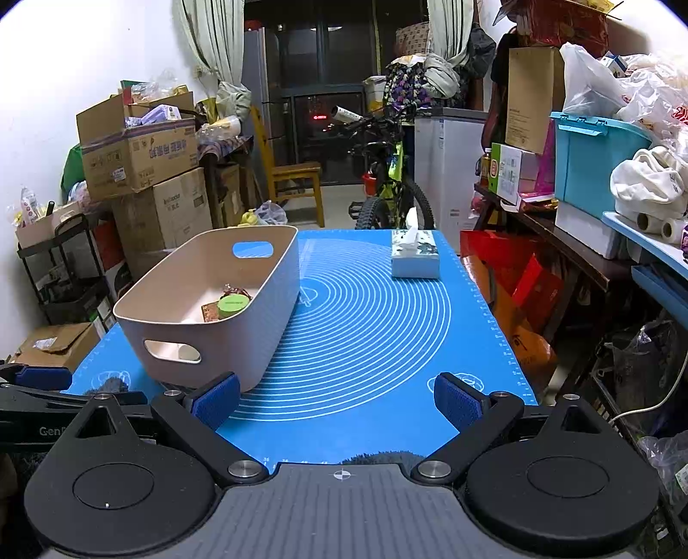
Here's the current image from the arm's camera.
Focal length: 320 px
Depth check: is the bicycle at (x=387, y=181) in front of the turquoise crate at (x=594, y=159) from the camera's point of view? Yes or no?
Answer:
No.
What depth would a depth sensor at the camera report for point (x=376, y=256) in feet? Reply in plain English.
Answer:
It's roughly 2.3 ft from the lens.
Can you tell how far point (x=402, y=197) is from the camera in feet? Reply in plain English.
Answer:
Close to 4.2 ft.
Is point (x=365, y=56) farther from the camera than point (x=479, y=212), or is it the other way around? Reply in plain English.
Answer:
I think point (x=365, y=56).
